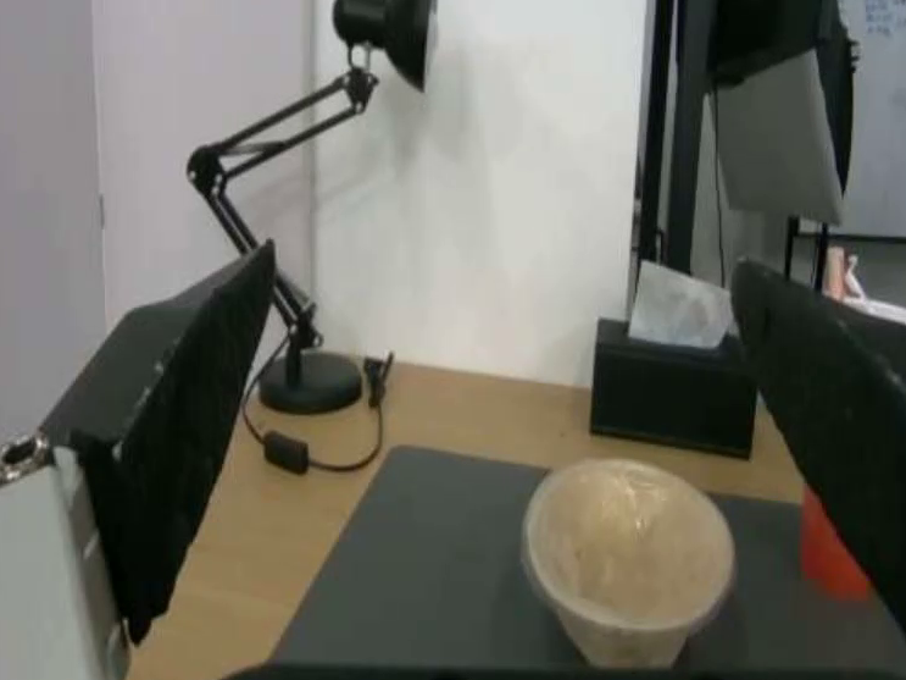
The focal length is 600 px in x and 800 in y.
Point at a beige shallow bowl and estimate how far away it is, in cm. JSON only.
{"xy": [628, 552], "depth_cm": 50.4}
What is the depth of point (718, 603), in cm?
38.0
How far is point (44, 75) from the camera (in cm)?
93.7
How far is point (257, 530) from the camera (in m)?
0.564
